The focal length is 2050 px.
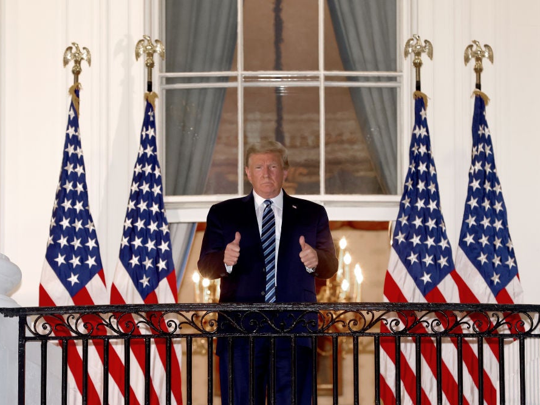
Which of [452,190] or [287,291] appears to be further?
[452,190]

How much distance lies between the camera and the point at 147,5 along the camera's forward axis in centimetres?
1611

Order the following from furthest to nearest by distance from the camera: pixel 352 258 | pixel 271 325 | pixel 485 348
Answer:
1. pixel 352 258
2. pixel 485 348
3. pixel 271 325

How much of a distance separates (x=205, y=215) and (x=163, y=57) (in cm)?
126

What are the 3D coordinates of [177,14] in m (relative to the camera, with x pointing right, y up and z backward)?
(-0.74, 1.51, -16.47)

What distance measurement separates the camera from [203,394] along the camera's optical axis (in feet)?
84.9

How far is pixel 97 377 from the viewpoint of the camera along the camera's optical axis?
1411cm

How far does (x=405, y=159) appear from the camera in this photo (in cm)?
1593

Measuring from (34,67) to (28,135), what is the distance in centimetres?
57

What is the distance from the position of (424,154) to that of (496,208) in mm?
698

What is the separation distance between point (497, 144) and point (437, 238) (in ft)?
4.22

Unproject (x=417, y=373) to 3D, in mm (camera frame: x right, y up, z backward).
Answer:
(760, -879, -10552)

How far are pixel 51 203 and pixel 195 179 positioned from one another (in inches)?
46.3

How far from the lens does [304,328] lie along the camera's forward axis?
11382 mm

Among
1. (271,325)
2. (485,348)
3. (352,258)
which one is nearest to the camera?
(271,325)

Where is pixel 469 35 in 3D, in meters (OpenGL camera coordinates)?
(1.55, 1.29, -15.87)

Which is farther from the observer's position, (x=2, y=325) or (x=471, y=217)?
(x=471, y=217)

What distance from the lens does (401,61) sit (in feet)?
53.1

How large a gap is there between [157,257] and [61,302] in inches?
33.2

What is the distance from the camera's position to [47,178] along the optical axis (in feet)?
51.2

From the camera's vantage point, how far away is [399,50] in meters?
16.2

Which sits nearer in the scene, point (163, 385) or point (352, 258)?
point (163, 385)

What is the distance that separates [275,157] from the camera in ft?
39.5
